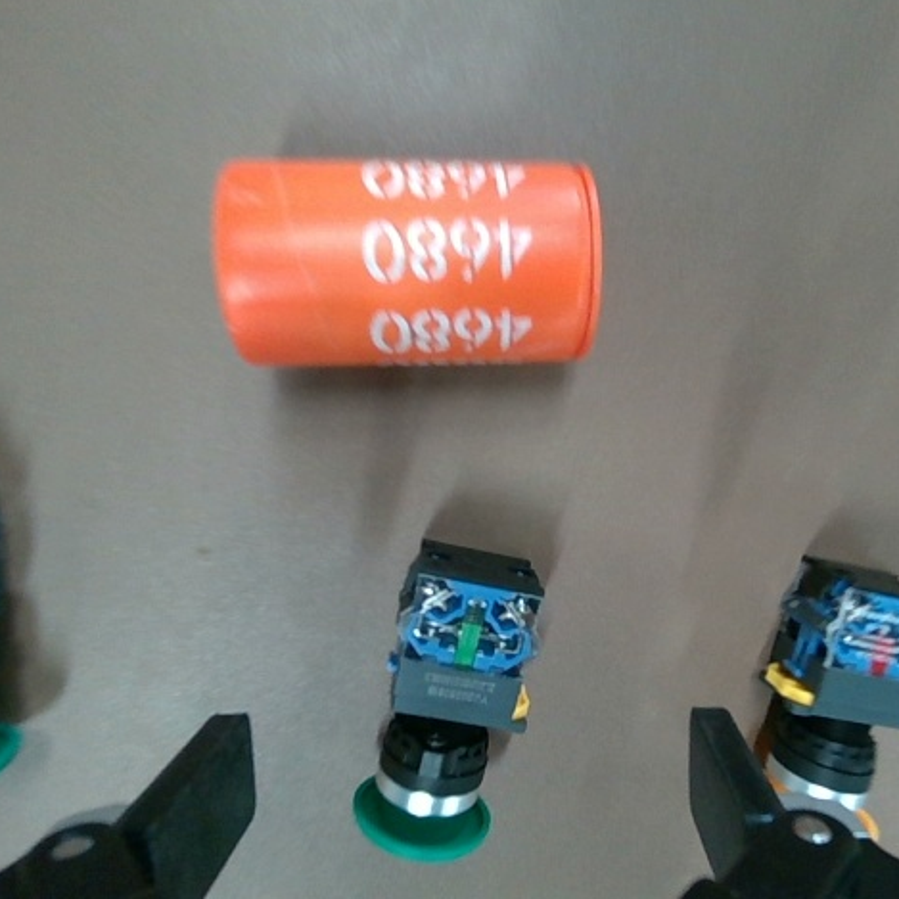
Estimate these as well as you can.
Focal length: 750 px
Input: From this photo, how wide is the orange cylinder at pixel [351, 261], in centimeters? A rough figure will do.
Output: 4 cm
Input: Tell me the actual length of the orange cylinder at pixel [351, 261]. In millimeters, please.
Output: 81 mm
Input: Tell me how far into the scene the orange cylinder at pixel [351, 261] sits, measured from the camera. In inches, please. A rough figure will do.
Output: 6 in
